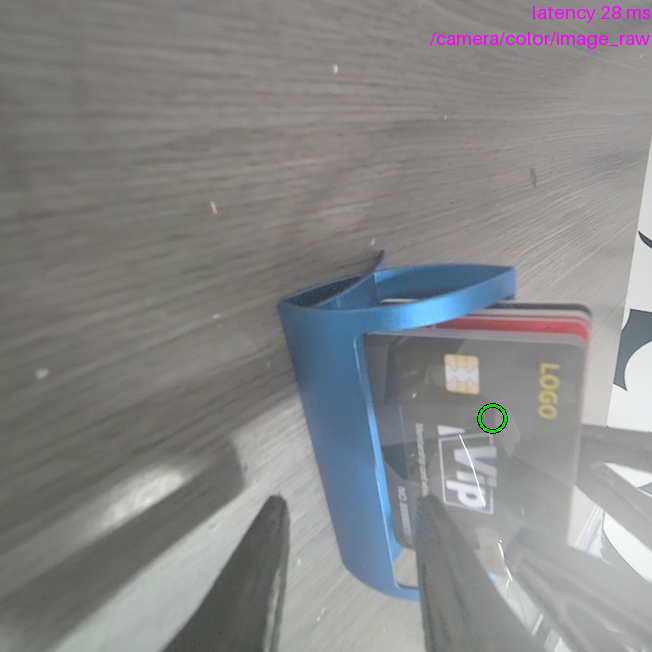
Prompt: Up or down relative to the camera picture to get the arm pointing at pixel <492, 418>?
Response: up

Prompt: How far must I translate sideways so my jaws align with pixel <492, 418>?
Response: 4.0 centimetres right

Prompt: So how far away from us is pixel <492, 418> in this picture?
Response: 9.5 centimetres

